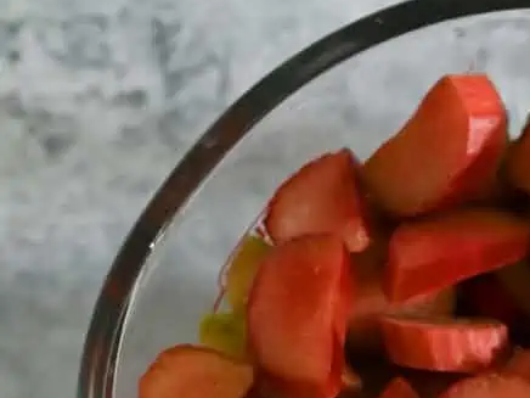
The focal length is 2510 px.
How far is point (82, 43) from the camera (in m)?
0.48
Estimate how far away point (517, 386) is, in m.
0.40
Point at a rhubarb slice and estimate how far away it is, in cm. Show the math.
Position in the image: (302, 314)
Edges: (302, 397), (305, 235)
Apparent span = √((305 - 302)² + (397 - 235)²) = 162 px
Physical span ≈ 2.6 cm
Depth = focal length · physical span / apparent span = 2510 · 2.6 / 162 = 40.3 cm
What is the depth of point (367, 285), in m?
0.41
